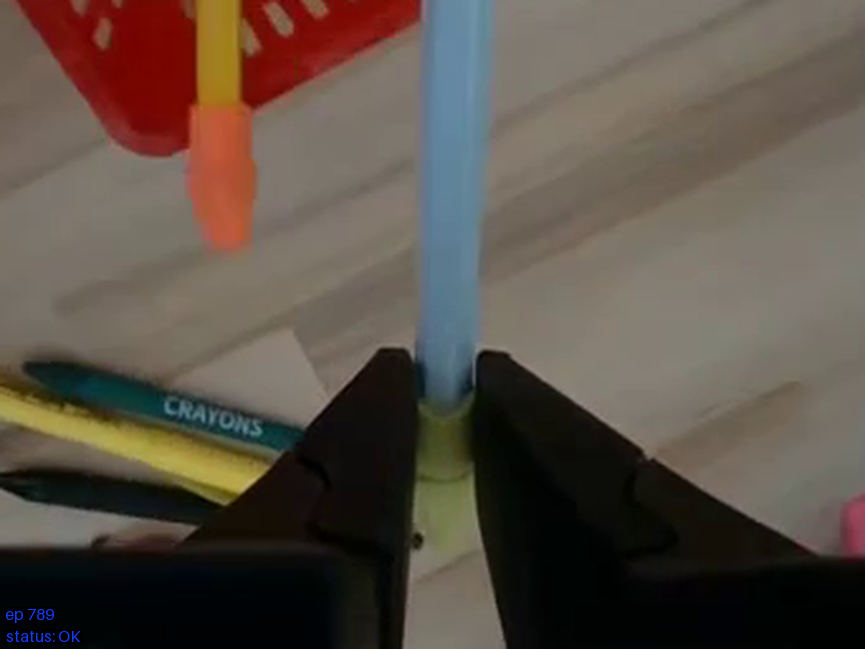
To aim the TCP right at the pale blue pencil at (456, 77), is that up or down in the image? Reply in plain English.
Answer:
Pointing the TCP at the pale blue pencil at (456, 77) means moving it in the image up.
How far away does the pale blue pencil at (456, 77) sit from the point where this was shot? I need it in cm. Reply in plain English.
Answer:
The camera sees the pale blue pencil at (456, 77) at a depth of 9 cm.
